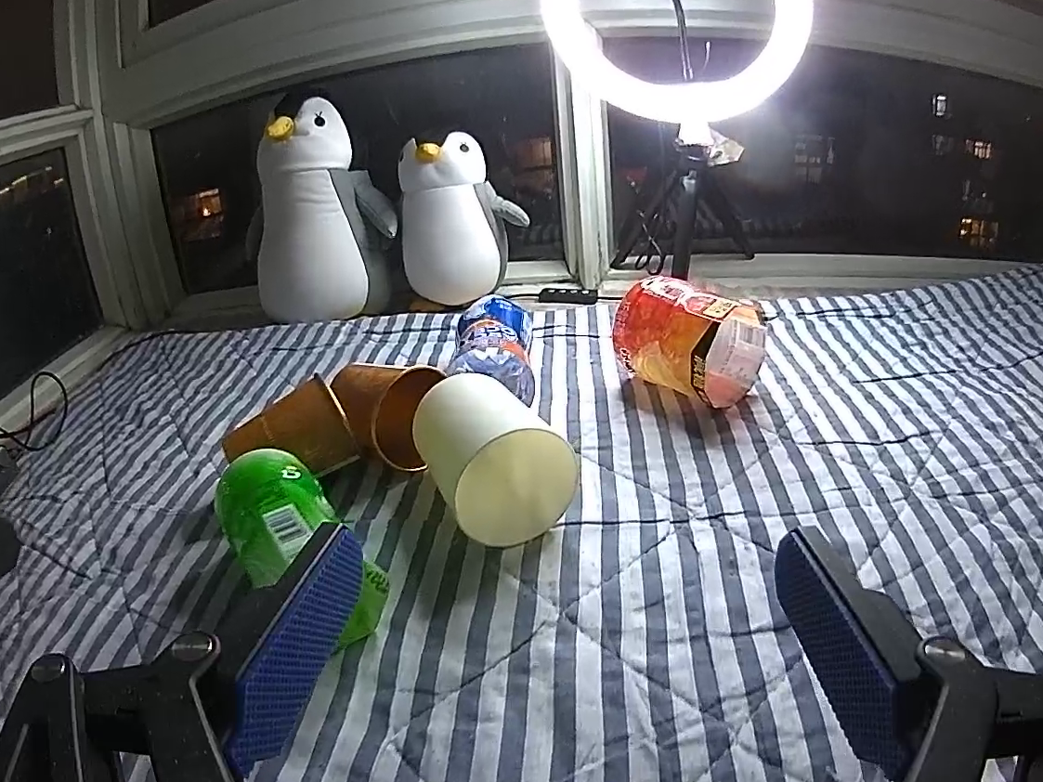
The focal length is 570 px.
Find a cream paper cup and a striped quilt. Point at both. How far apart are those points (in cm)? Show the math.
Cream paper cup: at (504, 472), depth ≈ 29.4 cm
Striped quilt: at (587, 727), depth ≈ 20.8 cm
Gap across the image ≈ 10.6 cm
Depth gap = 29.4 - 20.8 = 8.6 cm
Straight-line distance = sqrt(gap across the image^2 + depth gap^2) = sqrt(10.6^2 + 8.6^2) = 13.6 cm
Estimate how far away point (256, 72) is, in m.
0.589
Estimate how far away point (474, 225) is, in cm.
63.2
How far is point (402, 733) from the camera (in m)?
0.205
